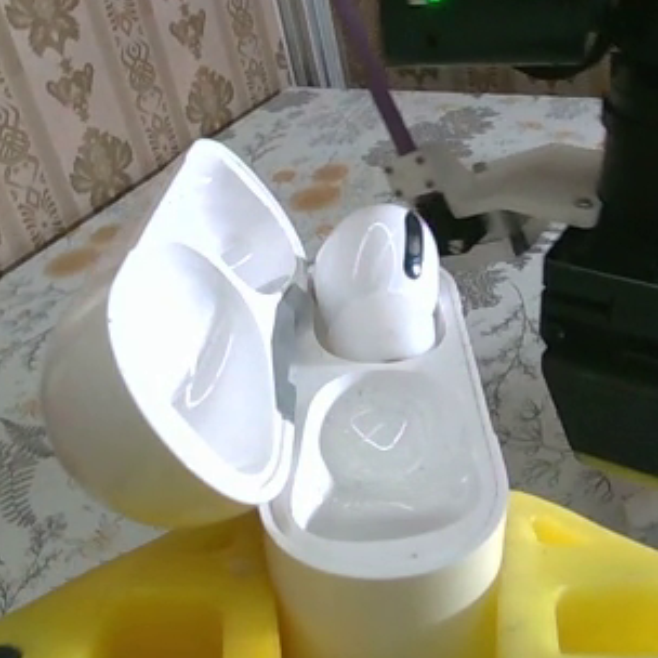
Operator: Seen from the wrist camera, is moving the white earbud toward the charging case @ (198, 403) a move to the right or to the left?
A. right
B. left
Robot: B. left
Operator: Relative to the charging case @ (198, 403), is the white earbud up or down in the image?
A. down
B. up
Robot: B. up
